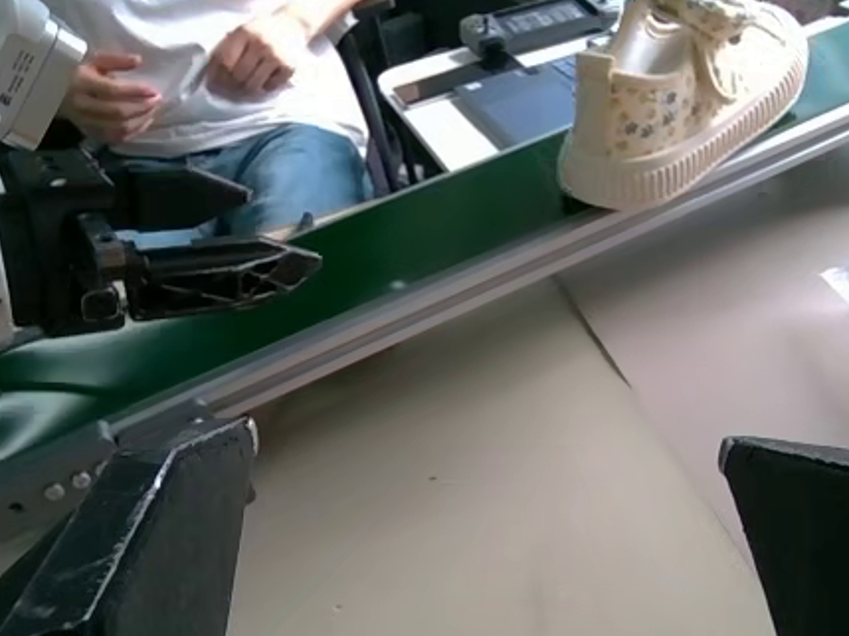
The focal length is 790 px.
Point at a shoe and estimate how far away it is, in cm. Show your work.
Location: (703, 68)
Opposite edges: (588, 50), (746, 144)
Size in pixels = sqrt((746 - 588)**2 + (144 - 50)**2) = 184 px
Actual size ~ 9.0 cm
Distance from the camera = focal length * actual size / size in pixels = 790 * 9.0 / 184 = 38.6 cm
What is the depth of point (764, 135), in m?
0.40
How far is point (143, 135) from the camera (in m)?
0.90
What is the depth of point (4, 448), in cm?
32.0
